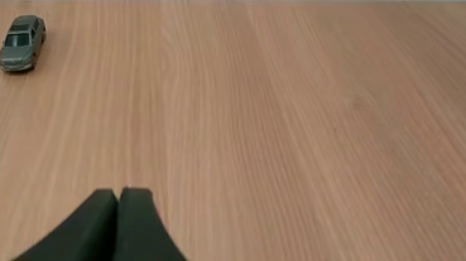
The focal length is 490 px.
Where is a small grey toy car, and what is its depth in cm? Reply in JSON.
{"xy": [19, 51], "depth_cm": 37.2}
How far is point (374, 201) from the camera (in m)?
0.282
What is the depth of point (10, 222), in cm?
26.3
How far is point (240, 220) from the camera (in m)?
0.269
